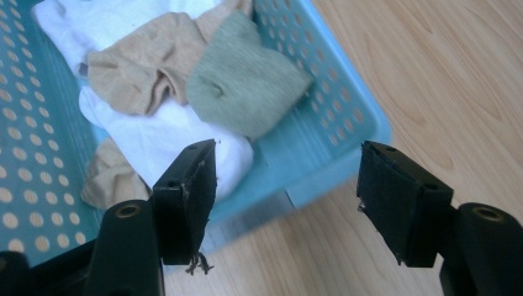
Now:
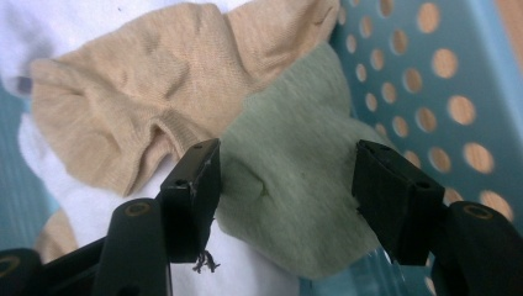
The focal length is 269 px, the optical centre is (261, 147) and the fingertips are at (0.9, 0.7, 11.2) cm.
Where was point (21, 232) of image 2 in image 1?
[80, 158]
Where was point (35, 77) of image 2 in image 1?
[90, 61]
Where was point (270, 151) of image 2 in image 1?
[221, 71]
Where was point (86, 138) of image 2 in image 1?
[121, 87]
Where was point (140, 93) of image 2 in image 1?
[148, 62]
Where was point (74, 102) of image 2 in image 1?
[112, 72]
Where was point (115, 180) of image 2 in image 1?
[138, 104]
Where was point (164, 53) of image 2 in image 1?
[160, 39]
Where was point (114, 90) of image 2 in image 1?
[134, 63]
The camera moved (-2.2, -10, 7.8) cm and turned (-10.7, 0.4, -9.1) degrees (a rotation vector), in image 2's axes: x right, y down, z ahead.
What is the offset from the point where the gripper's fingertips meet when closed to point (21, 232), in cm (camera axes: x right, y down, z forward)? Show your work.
Same point in image 1: (80, 158)
Lens distortion: small
With the camera's turn undone = (80, 158) rotated by (10.7, -0.4, 9.1) degrees = (78, 78)
Parallax in y = 78 − 232 = -154 px
Pixels from centre = 78 − 147 = -69 px
Depth = (focal length × move down − pixels from centre × move ahead) / parallax = (269 × (-10) − (-69) × 7.8) / (-154) = (-2690 − (-538.2)) / (-154) = -2151.8 / (-154) = 14.0 cm
Right of the camera = (x − centre x) × depth / focal length = (21 − 261) × 14.0 / 269 = -12.5 cm
Down from the camera = (y − centre y) × depth / focal length = (232 − 147) × 14.0 / 269 = 4.4 cm
Offset = (right, down, depth) − fingertips = (-12.5, 4.4, 14.0) − (0.9, 0.7, 11.2) = (-13.4, 3.7, 2.8) cm
Is that point where the fingertips would close? no
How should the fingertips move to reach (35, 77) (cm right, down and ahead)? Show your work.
Same point in image 1: (90, 61)
Lens distortion: small
With the camera's turn undone = (90, 61) rotated by (10.7, -0.4, 9.1) degrees = (93, -29)
Parallax in y = -29 − 77 = -106 px
Pixels from centre = -29 − 147 = -176 px
Depth = (focal length × move down − pixels from centre × move ahead) / parallax = (269 × (-10) − (-176) × 7.8) / (-106) = (-2690 − (-1372.8)) / (-106) = -1317.2 / (-106) = 12.4 cm
Right of the camera = (x − centre x) × depth / focal length = (35 − 261) × 12.4 / 269 = -10.4 cm
Down from the camera = (y − centre y) × depth / focal length = (77 − 147) × 12.4 / 269 = -3.2 cm
Offset = (right, down, depth) − fingertips = (-10.4, -3.2, 12.4) − (0.9, 0.7, 11.2) = (-11.3, -3.9, 1.2) cm
Is that point where the fingertips would close? no
